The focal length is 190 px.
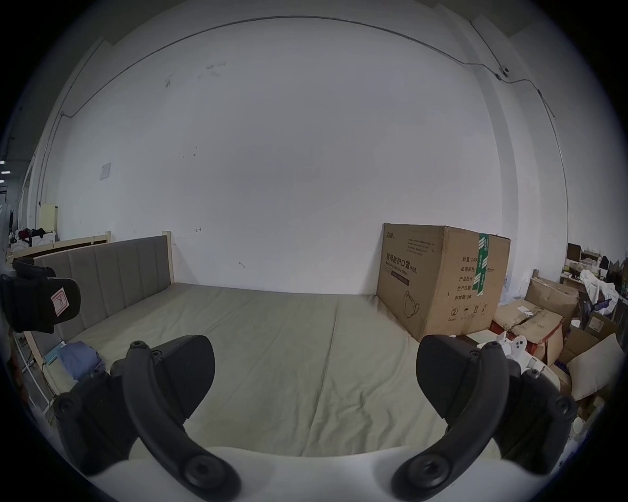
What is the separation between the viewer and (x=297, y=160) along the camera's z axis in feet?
3.574

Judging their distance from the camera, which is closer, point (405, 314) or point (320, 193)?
point (405, 314)

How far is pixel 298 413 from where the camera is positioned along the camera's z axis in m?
0.343

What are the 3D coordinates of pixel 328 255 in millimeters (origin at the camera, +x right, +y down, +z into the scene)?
(94, 26, 1192)

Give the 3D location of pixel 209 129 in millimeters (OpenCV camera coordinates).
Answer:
(-750, -877, 1009)

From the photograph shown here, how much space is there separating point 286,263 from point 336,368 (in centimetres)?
77.0

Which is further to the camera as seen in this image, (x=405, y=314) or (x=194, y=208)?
(x=194, y=208)

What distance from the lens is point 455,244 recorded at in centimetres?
58.5

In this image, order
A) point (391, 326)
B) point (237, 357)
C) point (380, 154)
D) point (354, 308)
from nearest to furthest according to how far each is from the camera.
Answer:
point (237, 357)
point (391, 326)
point (354, 308)
point (380, 154)

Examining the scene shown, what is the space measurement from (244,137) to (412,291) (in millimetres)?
1353

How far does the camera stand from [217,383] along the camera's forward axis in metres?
0.394

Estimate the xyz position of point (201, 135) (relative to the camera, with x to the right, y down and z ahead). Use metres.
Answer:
(-0.811, -0.838, 1.011)

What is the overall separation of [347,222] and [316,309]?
57.3 centimetres

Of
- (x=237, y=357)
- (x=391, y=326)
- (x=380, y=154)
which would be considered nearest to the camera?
(x=237, y=357)

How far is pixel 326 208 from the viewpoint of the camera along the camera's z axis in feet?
3.760

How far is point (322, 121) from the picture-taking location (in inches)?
41.33

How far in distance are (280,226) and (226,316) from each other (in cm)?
61.9

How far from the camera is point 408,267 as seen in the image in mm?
840

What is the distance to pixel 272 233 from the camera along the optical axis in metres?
1.153

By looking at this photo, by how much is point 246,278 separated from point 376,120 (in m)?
1.428

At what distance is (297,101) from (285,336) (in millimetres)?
1424

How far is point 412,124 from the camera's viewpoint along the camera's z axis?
1054 millimetres

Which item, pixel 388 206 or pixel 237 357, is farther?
pixel 388 206
